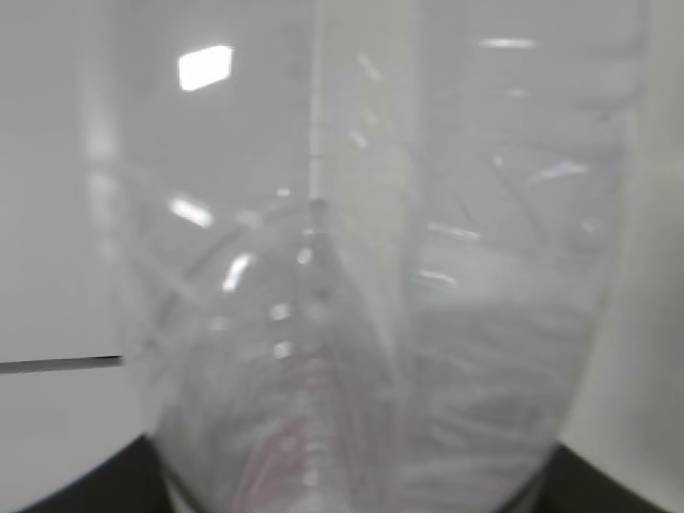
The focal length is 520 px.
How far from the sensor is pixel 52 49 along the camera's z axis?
0.300m

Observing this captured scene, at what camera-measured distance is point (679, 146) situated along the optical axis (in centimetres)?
18.1

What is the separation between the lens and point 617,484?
7.3 centimetres

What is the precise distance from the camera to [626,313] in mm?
213

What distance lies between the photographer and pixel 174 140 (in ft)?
1.049

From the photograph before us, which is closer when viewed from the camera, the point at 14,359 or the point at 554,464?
the point at 554,464

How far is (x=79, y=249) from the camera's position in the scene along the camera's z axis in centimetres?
34.3

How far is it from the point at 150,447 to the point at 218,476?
0.055ft

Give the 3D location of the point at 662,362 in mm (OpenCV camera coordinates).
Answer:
(117, 46, 195)

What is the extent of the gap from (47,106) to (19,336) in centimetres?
15.5

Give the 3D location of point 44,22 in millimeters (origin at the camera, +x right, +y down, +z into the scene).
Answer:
(-167, -121, 298)

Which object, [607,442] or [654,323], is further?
[607,442]

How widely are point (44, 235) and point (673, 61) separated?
1.153 ft

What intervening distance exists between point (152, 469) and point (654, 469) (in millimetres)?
202

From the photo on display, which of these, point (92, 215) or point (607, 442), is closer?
point (607, 442)

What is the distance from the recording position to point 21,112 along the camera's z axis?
0.320m

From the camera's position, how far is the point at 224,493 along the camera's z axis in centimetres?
9.6
